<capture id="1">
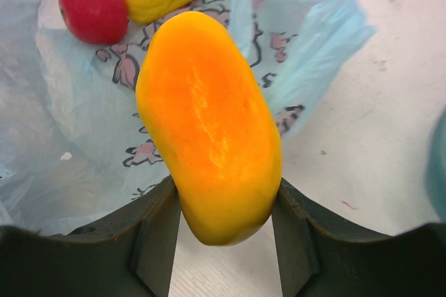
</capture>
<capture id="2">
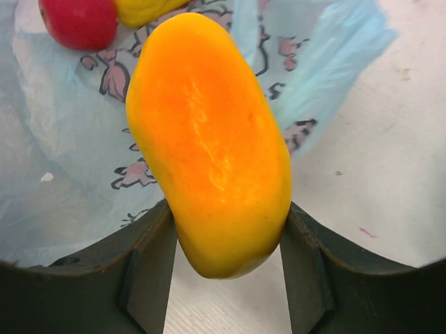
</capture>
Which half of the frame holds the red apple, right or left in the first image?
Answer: left
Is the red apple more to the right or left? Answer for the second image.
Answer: left
